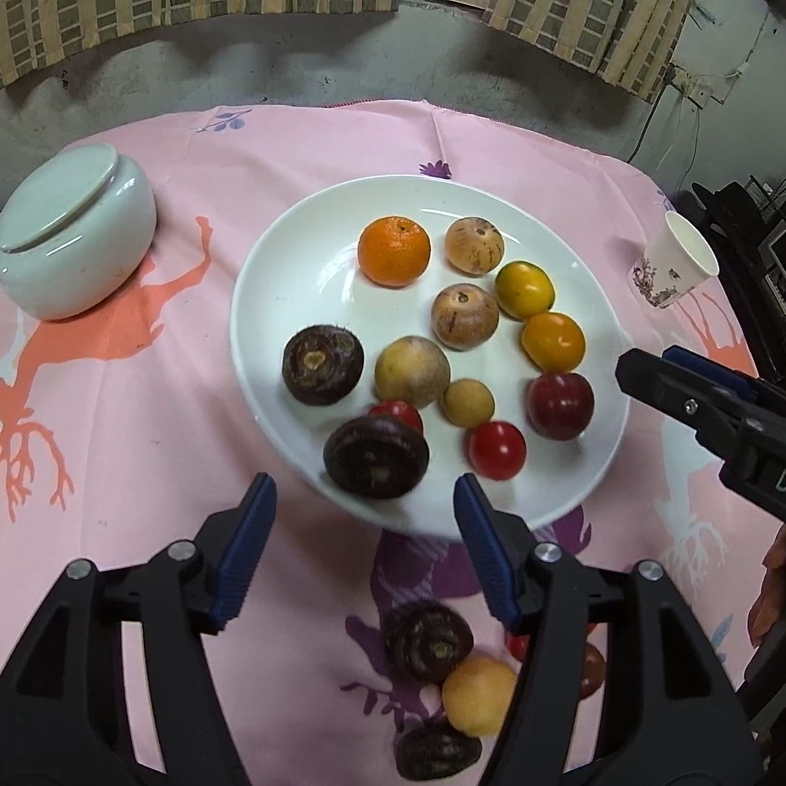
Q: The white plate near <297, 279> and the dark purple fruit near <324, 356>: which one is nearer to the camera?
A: The dark purple fruit
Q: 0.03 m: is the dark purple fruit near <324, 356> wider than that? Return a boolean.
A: True
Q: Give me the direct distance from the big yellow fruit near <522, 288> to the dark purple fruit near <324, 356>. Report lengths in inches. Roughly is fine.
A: 5 in
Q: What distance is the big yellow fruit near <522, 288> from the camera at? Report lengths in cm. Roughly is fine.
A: 22 cm
